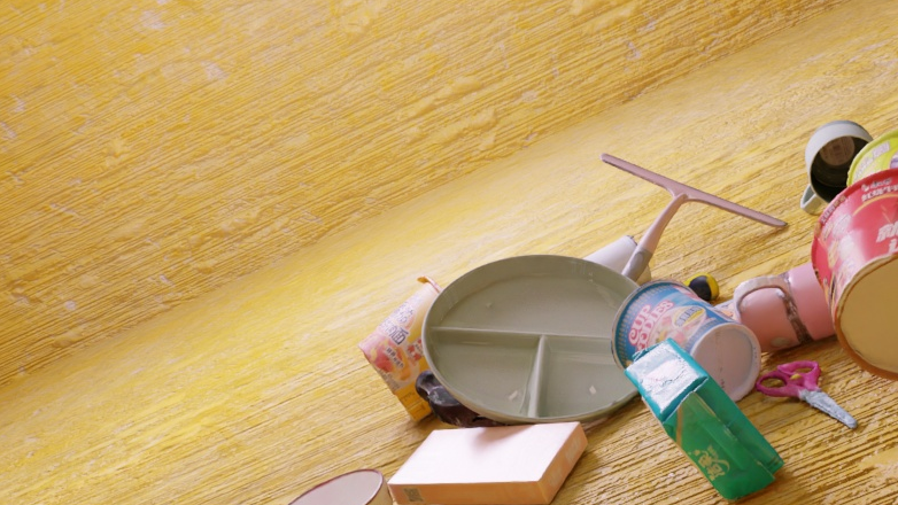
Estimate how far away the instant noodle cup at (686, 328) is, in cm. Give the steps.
Edges: (616, 316), (761, 359)
Actual size parallel to the image plane ≈ 12.8 cm
Apparent size = sqrt((761 - 616)^2 + (359 - 316)^2) = 151 px
Focal length ≈ 1050 px
Depth = focal length * actual size / apparent size = 1050 * 12.8 / 151 = 89.0 cm
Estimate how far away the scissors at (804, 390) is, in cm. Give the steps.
Edges: (756, 383), (857, 423)
Actual size parallel to the image plane ≈ 8.2 cm
Apparent size = sqrt((857 - 756)^2 + (423 - 383)^2) = 109 px
Depth = focal length * actual size / apparent size = 1050 * 8.2 / 109 = 79.0 cm
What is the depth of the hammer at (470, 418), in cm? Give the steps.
Edges: (417, 396), (716, 291)
Actual size parallel to the image plane ≈ 31.8 cm
Apparent size = sqrt((716 - 417)^2 + (396 - 291)^2) = 317 px
Depth = focal length * actual size / apparent size = 1050 * 31.8 / 317 = 105.3 cm
